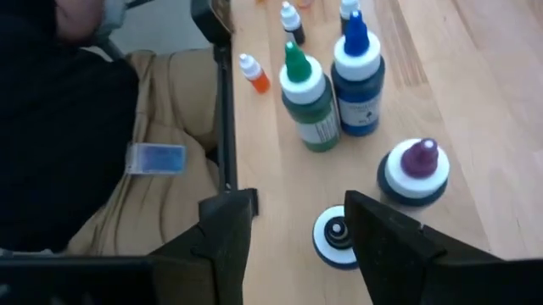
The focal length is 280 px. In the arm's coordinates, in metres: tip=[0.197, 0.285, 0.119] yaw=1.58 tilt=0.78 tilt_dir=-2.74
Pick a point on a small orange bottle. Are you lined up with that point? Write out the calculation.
Small orange bottle: at (253, 72)
Spot straight below the gripper: (341, 227)
Gap right in the picture ≈ -0.067 m
Gap up in the picture ≈ 0.142 m
Picture right, in the arm's axes = (cos(yaw), sin(yaw)) = (cos(1.58), sin(1.58)) = (-0.009, 1.000)
Picture up, in the arm's axes = (-sin(yaw), cos(yaw)) = (-1.000, -0.009)
Move = gap right * picture right + gap up * picture up = -0.067 * (-0.009, 1.000) + 0.142 * (-1.000, -0.009) = (-0.141, -0.068) m
Target = tip + move = (0.197, 0.285) + (-0.141, -0.068) = (0.056, 0.217) m
Distance to move = sqrt((-0.141)^2 + (-0.068)^2) = 0.157 m
Lined up (within 0.02 m)? 0.157 >= 0.02, so no
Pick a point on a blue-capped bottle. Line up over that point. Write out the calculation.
Blue-capped bottle: at (357, 73)
Spot straight below the gripper: (341, 227)
Gap right in the picture ≈ 0.027 m
Gap up in the picture ≈ 0.083 m
Picture right, in the arm's axes = (cos(yaw), sin(yaw)) = (cos(1.58), sin(1.58)) = (-0.009, 1.000)
Picture up, in the arm's axes = (-sin(yaw), cos(yaw)) = (-1.000, -0.009)
Move = gap right * picture right + gap up * picture up = 0.027 * (-0.009, 1.000) + 0.083 * (-1.000, -0.009) = (-0.083, 0.026) m
Target = tip + move = (0.197, 0.285) + (-0.083, 0.026) = (0.114, 0.311) m
Distance to move = sqrt((-0.083)^2 + 0.026^2) = 0.087 m
Lined up to begin with (within 0.02 m)? 0.087 >= 0.02, so no
